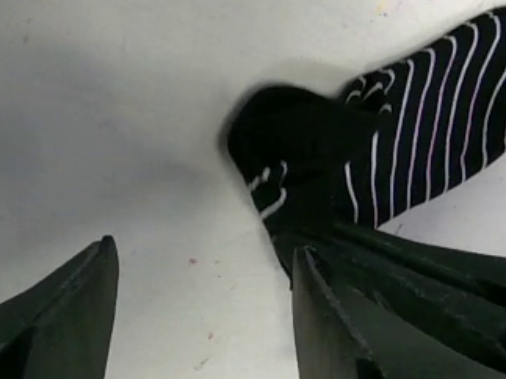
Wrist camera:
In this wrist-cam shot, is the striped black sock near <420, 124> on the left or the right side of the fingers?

right

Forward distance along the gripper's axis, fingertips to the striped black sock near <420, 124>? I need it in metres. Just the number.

0.085

